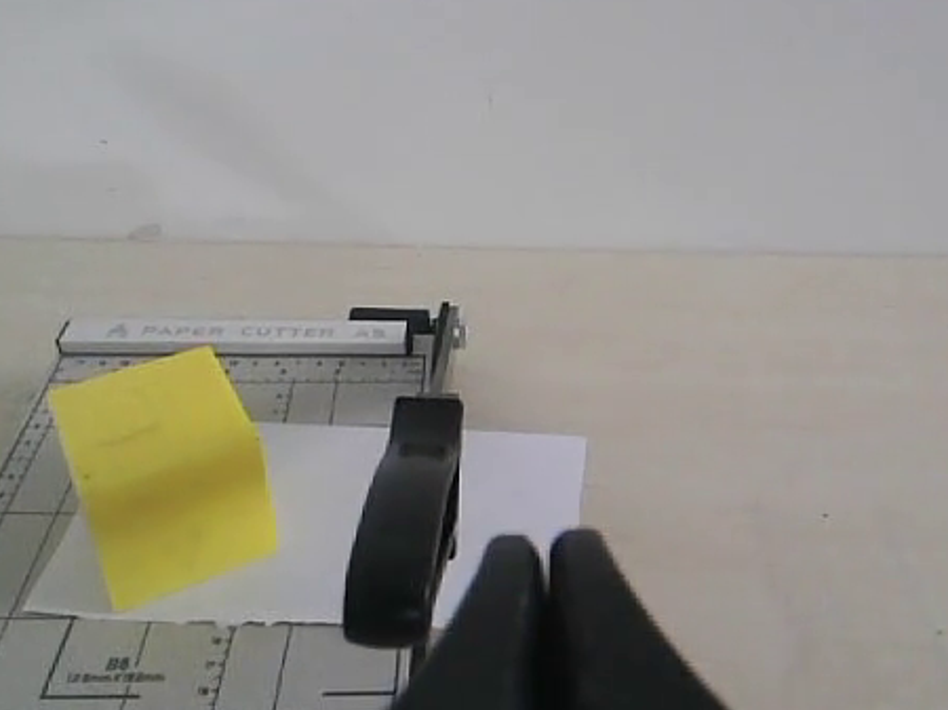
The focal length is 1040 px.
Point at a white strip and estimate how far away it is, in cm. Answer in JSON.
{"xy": [131, 336], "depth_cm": 51.1}
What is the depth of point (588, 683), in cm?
8.4
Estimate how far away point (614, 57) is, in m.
0.589
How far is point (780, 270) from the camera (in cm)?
66.1
